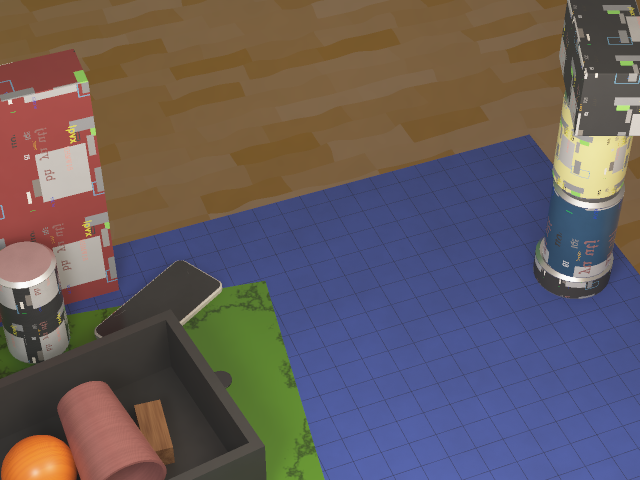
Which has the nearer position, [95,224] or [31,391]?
[31,391]

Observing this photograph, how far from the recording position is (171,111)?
9.905 ft

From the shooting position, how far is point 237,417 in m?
1.311

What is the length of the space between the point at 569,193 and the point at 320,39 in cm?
184.7

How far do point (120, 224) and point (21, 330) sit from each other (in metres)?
1.357

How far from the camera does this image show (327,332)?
148.9cm

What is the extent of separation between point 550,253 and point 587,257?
1.68 inches

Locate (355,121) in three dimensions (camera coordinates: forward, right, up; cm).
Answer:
(299.4, 7.6, 25.5)

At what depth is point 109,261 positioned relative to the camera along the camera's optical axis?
1498mm

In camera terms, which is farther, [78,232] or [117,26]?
[117,26]

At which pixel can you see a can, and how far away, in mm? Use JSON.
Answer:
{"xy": [581, 232], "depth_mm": 1446}

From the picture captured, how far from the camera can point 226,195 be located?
111.24 inches

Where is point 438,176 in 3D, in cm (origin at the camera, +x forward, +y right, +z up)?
(166.9, 14.2, 7.6)

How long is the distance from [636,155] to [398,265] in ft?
4.865

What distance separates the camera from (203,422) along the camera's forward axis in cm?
139.7

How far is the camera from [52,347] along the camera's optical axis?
1.444 metres

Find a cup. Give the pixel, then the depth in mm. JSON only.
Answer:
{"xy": [106, 436], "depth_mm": 1278}

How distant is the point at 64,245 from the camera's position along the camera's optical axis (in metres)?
1.458

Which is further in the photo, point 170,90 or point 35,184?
point 170,90
